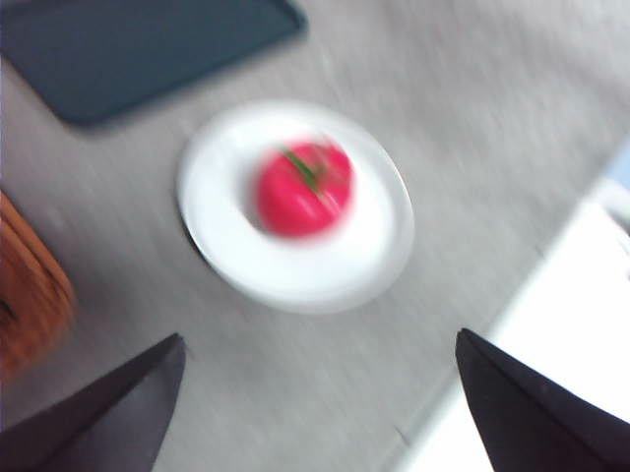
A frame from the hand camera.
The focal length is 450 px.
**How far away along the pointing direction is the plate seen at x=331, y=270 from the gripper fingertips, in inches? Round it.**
8 in.

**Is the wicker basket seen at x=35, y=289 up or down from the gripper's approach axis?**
Down.

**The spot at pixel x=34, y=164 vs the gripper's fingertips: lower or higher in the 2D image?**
Higher.

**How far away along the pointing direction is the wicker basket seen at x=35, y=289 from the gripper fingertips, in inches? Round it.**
4 in.

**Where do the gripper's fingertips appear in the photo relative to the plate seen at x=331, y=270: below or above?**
Below.

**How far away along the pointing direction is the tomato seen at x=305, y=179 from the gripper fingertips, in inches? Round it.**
8 in.

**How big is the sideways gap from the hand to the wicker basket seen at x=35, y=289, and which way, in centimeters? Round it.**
Left: 15 cm.

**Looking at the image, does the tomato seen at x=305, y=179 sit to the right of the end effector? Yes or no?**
No.

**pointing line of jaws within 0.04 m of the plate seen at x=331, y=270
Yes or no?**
No.

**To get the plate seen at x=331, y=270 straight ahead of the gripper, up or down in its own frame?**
Down.

